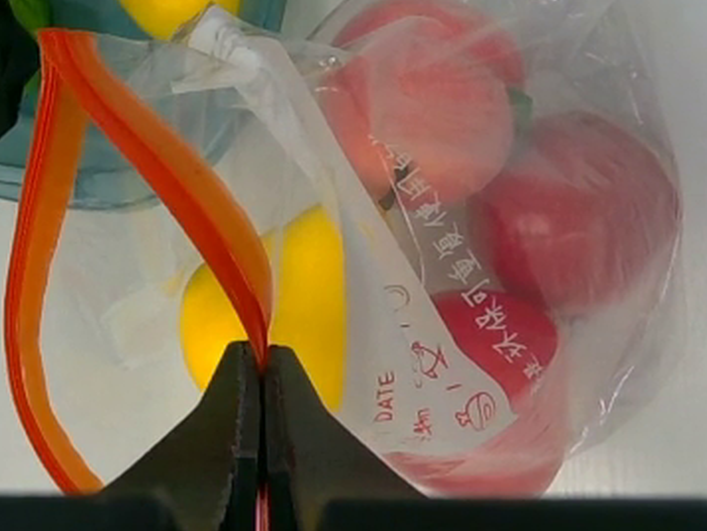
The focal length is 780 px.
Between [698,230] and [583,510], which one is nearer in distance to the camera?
[583,510]

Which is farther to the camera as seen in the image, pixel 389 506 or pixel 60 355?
pixel 60 355

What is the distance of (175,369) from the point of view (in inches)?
16.33

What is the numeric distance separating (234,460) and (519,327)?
203 millimetres

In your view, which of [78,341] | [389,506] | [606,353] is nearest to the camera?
[389,506]

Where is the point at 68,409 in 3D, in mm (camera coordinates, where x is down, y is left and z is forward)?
(82, 163, 430)

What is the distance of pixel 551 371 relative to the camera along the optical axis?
0.952 feet

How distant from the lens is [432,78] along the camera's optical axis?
0.906 feet

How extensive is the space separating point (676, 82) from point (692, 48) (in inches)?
0.59

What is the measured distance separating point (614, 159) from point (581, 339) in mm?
73

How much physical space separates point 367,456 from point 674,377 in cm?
29.1

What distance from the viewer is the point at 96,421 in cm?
42.7

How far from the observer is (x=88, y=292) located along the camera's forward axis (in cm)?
42.2

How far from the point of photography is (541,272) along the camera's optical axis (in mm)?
287

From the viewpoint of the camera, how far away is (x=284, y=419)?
103 millimetres

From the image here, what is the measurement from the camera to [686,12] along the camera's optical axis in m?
0.340

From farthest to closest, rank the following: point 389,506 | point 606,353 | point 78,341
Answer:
point 78,341, point 606,353, point 389,506

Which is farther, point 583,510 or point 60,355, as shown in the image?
point 60,355

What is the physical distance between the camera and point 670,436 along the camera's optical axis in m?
0.350

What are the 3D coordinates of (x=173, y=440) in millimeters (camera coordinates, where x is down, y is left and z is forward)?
(22, 22, 94)

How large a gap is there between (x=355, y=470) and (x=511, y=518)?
0.054 metres

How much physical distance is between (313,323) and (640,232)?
0.139 metres

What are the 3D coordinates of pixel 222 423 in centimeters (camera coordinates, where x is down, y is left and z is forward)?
(2.1, 1.7, 10.0)
